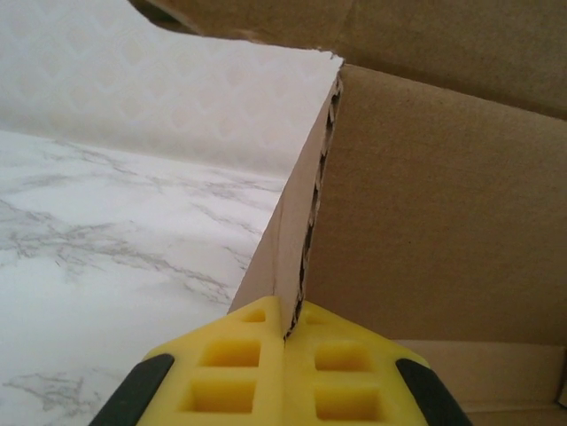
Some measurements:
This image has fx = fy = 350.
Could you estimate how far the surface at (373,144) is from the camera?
The surface at (373,144) sits about 10.0 centimeters away.
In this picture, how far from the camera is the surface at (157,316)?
Maybe 24.6 centimeters.
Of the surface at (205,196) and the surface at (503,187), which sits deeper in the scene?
The surface at (205,196), it's more distant.
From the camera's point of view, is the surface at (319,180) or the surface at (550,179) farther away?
The surface at (550,179) is further away.
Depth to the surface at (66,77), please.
It's 43.6 centimeters away.
